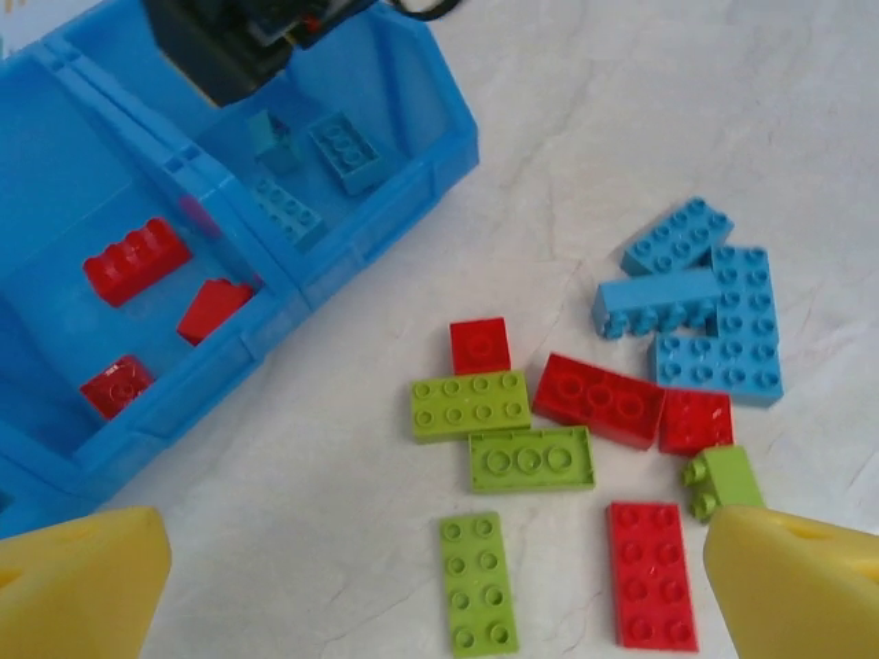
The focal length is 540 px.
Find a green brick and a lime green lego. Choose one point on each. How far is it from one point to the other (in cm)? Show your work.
Green brick: at (474, 562), depth ≈ 26.7 cm
Lime green lego: at (459, 405), depth ≈ 29.5 cm
Difference in the image plane ≈ 7.4 cm
Depth difference = 29.5 − 26.7 = 2.8 cm
Straight-line distance = √(difference in the image plane² + depth difference²) = √(7.4² + 2.8²) = 7.9 cm
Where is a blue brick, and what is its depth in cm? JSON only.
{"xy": [734, 367], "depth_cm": 28.2}
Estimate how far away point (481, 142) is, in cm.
41.0
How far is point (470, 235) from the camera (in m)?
0.371
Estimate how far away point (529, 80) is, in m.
0.436
